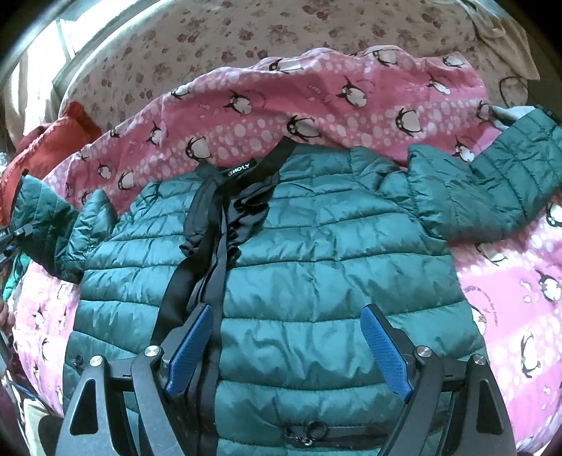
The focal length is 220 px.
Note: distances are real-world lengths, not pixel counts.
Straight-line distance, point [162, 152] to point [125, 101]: 20.8 centimeters.
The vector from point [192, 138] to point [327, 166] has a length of 25.0 centimeters.
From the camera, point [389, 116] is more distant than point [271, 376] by 15.8 centimeters.
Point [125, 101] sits 31.6 centimeters from the camera.
